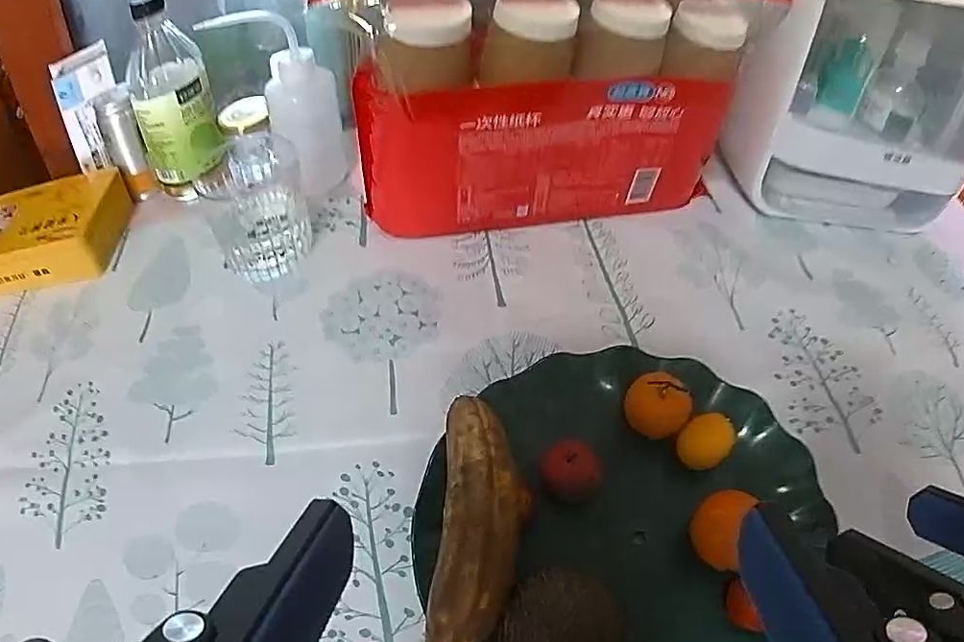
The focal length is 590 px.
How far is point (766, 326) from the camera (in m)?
0.435
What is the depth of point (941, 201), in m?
0.487
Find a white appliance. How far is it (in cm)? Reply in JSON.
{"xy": [864, 109], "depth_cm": 42.7}
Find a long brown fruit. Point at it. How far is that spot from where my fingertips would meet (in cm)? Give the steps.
Where the fingertips would meet: at (537, 508), depth ≈ 13.1 cm
Long brown fruit: at (480, 525), depth ≈ 26.1 cm
Ahead = object depth - fingertip depth = 26.1 - 13.1 = 13.0 cm
Right of the fingertips ≈ -2.6 cm
Down from the fingertips ≈ 4.3 cm
Straight-line distance = sqrt(ahead^2 + right^2 + down^2) = sqrt(13.0^2 + (-2.6)^2 + 4.3^2) = 13.9 cm
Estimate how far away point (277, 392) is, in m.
0.364
